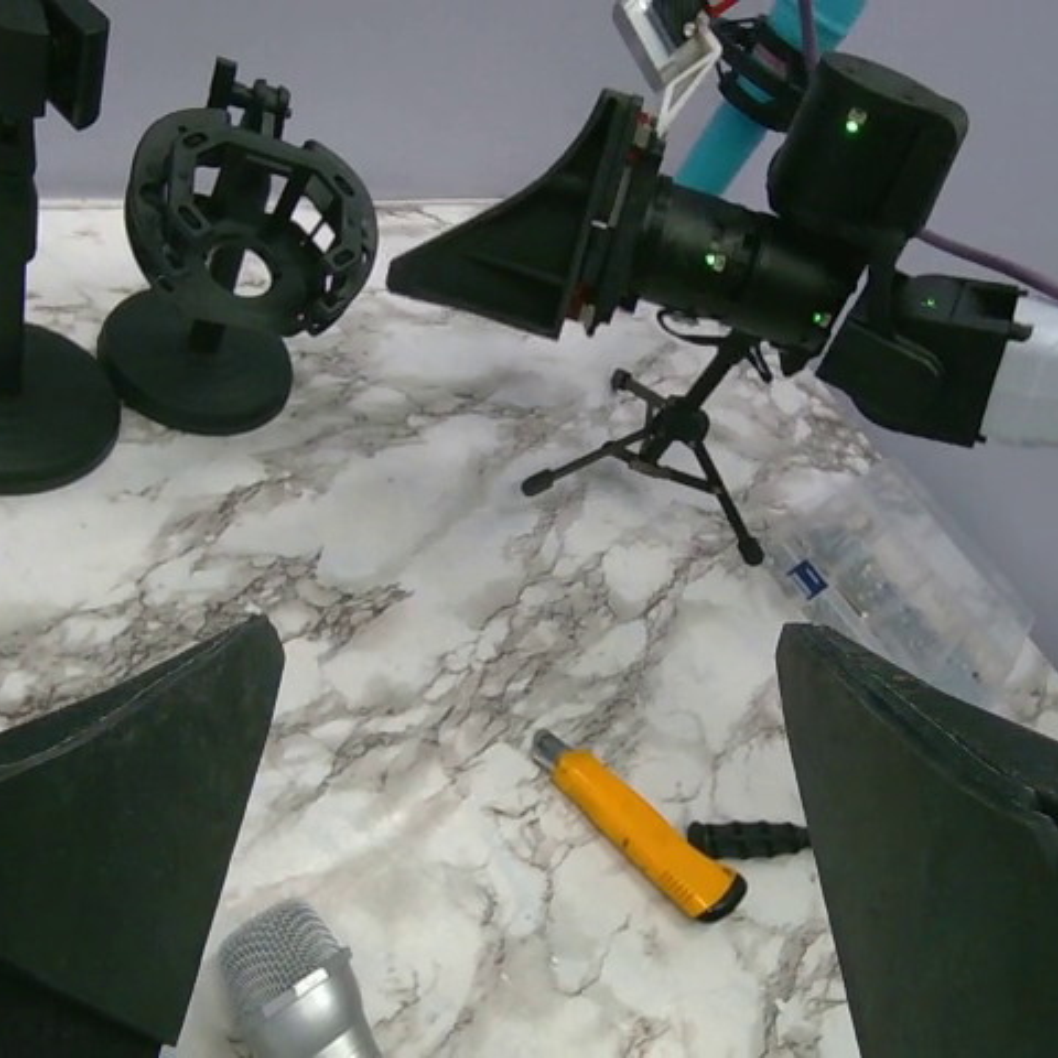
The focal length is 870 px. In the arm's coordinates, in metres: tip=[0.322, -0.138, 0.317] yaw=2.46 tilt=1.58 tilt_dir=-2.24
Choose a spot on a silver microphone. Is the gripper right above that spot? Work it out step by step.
Silver microphone: pixel (287, 970)
Going straight down, the gripper lands at: (249, 986)
Gap right in the image ~ 0.013 m
Gap up in the image ~ 0.006 m
Image right, in the arm's axes = (cos(yaw), sin(yaw)) = (cos(2.46), sin(2.46)) = (-0.777, 0.630)
Image up, in the arm's axes = (-sin(yaw), cos(yaw)) = (-0.630, -0.777)
Move = gap right * image right + gap up * image up = 0.013 * (-0.777, 0.630) + 0.006 * (-0.630, -0.777) = (-0.014, 0.004) m
Goal = tip + move = (0.322, -0.138) + (-0.014, 0.004) = (0.308, -0.134) m
Distance to move = sqrt((-0.014)**2 + 0.004**2) = 0.015 m
Lined up (within 0.02 m)? 0.015 < 0.02, so yes
